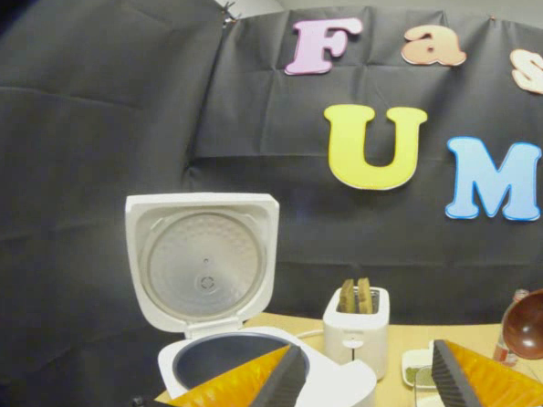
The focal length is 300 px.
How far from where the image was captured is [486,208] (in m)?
0.750

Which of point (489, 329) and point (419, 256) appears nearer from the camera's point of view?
point (489, 329)

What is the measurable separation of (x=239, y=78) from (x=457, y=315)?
4.313ft

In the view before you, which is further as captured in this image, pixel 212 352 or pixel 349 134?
pixel 349 134

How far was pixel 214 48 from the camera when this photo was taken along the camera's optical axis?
1124 millimetres

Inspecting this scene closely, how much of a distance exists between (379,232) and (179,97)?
93.3 centimetres

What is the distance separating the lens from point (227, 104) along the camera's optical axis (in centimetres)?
109.6

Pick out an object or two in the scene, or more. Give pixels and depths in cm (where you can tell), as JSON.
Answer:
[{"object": "white toaster", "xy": [355, 328], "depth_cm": 50.0}, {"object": "wooden spoon", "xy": [536, 326]}]

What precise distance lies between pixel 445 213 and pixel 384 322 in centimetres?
51.9

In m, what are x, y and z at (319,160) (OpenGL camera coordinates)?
(0.157, 0.166, -0.959)

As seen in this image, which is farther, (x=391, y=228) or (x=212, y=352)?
(x=391, y=228)

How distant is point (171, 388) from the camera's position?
0.940 ft

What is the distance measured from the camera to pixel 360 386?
26.6 cm

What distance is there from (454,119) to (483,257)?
1.822 ft

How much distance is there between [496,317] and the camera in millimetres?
718

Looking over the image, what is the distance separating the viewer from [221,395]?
93 millimetres

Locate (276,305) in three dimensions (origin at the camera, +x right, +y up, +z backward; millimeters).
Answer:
(3, -413, -1003)

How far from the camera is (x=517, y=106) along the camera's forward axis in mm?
708
